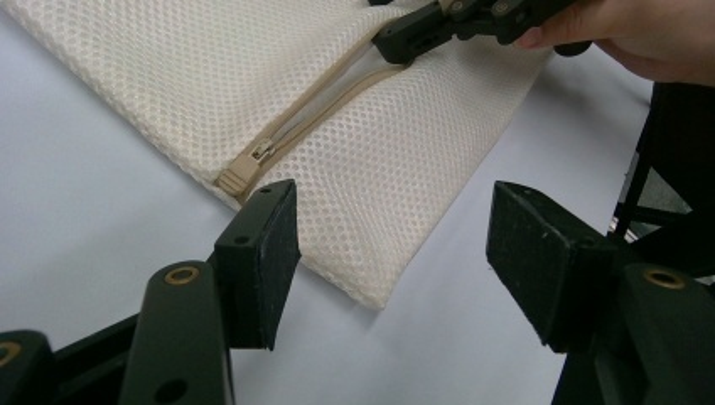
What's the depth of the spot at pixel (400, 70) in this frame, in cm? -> It's about 20.8 centimetres away.
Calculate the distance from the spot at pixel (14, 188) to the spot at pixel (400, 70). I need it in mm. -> Roughly 181 millimetres.
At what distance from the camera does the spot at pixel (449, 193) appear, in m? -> It's roughly 0.193 metres from the lens.
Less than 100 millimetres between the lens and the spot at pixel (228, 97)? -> no
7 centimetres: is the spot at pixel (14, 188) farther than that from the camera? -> yes
